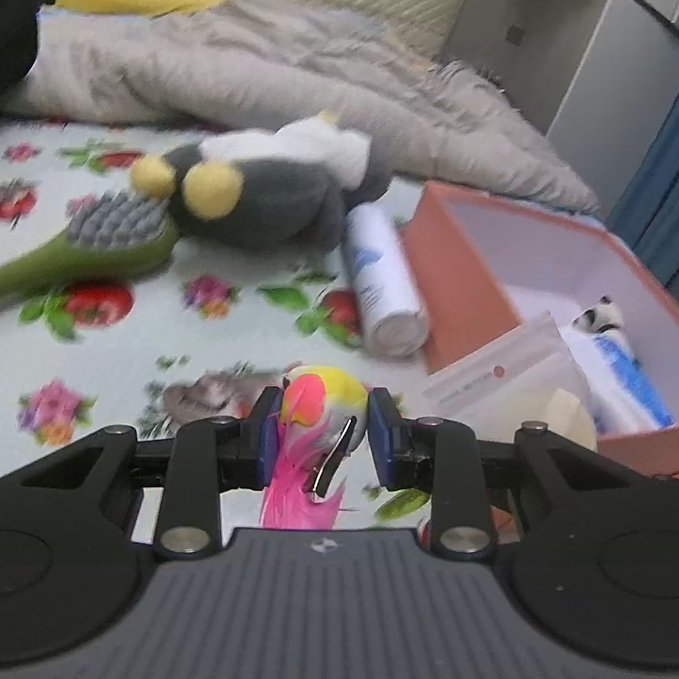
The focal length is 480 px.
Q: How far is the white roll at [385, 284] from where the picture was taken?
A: Approximately 45.2 cm
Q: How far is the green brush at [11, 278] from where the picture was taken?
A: Approximately 34.6 cm
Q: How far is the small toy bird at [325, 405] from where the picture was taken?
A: Approximately 14.1 cm
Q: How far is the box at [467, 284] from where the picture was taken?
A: Approximately 41.2 cm
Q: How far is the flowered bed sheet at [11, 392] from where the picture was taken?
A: Approximately 29.3 cm
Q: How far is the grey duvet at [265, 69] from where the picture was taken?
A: Approximately 72.1 cm
